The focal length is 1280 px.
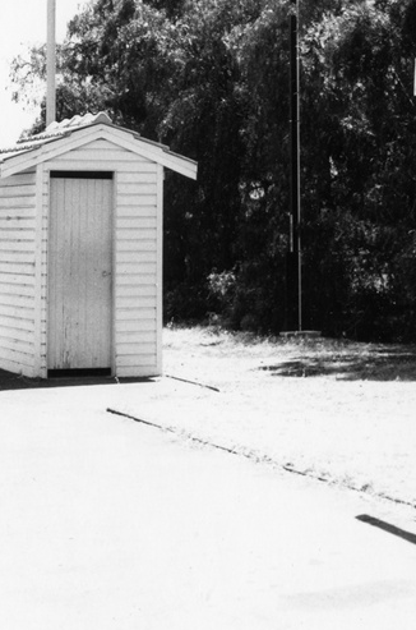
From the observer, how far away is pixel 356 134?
66.9 feet

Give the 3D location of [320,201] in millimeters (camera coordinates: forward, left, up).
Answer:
(21844, -1934, 1944)

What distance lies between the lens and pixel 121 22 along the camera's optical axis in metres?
26.5

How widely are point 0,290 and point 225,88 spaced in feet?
39.0

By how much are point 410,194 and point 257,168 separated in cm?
595

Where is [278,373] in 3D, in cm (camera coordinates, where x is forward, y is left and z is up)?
(1490, -82, -68)

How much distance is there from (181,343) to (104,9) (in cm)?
989

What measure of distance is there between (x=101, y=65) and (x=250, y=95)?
5.55 meters

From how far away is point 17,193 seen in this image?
1403 cm

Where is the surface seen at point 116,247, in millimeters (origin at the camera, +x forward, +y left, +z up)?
(13701, 975, 723)

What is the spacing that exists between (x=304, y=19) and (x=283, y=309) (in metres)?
5.00

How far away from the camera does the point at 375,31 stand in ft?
56.9

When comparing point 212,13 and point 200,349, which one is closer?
point 200,349

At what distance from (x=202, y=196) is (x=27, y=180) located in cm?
1187

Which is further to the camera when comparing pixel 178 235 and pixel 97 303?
pixel 178 235

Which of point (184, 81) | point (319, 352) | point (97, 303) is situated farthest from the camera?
point (184, 81)

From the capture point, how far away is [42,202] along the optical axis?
1348cm

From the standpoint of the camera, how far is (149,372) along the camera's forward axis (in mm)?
13884

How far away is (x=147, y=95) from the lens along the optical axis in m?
26.3

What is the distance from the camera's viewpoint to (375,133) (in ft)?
61.3

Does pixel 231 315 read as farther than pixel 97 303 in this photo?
Yes

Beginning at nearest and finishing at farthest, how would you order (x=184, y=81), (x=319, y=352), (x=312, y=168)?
1. (x=319, y=352)
2. (x=312, y=168)
3. (x=184, y=81)

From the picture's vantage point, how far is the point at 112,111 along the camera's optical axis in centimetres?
2707
